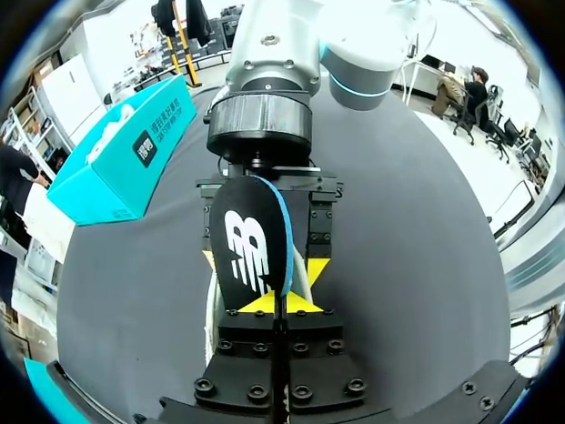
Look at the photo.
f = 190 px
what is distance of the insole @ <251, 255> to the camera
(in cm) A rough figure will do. The camera is 11cm from the insole @ <251, 255>.
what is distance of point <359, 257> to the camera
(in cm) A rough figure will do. The camera is 22cm from point <359, 257>.
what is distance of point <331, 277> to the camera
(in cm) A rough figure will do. The camera is 20cm from point <331, 277>.
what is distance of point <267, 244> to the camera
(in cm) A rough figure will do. The camera is 11cm from point <267, 244>.
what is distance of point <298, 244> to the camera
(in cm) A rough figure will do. The camera is 23cm from point <298, 244>.
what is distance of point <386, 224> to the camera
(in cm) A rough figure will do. The camera is 24cm from point <386, 224>.
